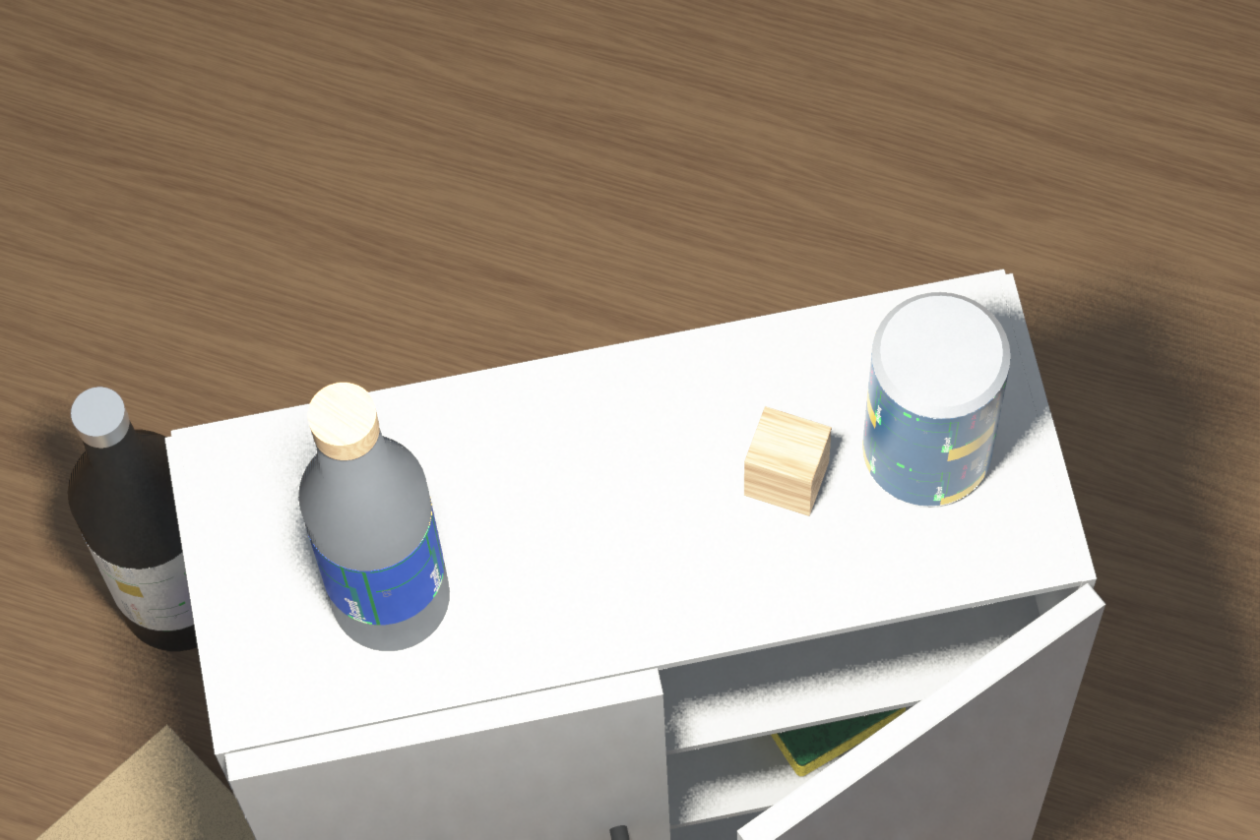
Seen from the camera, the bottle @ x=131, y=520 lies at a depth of 1.92 m.
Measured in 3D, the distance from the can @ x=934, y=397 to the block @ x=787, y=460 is 0.10 m.
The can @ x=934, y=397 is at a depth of 1.56 m.
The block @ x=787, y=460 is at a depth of 1.63 m.
